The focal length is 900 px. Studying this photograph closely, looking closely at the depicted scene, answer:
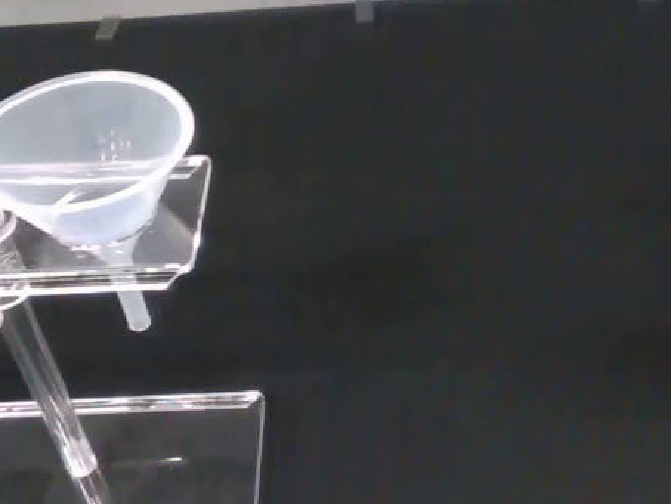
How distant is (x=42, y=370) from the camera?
43.9 cm

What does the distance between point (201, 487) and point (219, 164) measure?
30.1cm

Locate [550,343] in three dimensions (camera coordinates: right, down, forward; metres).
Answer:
(0.130, 0.056, 0.554)

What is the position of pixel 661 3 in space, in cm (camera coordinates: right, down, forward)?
(30.3, -23.2, 85.8)

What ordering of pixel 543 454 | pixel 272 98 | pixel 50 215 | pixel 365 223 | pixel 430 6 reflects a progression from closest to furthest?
pixel 50 215, pixel 543 454, pixel 365 223, pixel 272 98, pixel 430 6

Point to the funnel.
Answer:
(82,157)

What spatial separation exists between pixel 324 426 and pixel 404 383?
0.182 ft

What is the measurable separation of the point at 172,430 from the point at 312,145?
29.1cm

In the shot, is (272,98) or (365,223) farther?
(272,98)

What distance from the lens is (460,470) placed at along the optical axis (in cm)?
49.0

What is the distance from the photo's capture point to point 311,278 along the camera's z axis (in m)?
0.609

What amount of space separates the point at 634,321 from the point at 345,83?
0.345 meters

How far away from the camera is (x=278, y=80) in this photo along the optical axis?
805 millimetres

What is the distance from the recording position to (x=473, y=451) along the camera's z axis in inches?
19.62

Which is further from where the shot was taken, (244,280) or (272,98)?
(272,98)

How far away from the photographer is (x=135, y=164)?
37.1cm

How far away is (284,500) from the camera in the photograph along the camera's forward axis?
482 mm

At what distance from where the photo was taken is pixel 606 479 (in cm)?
48.1
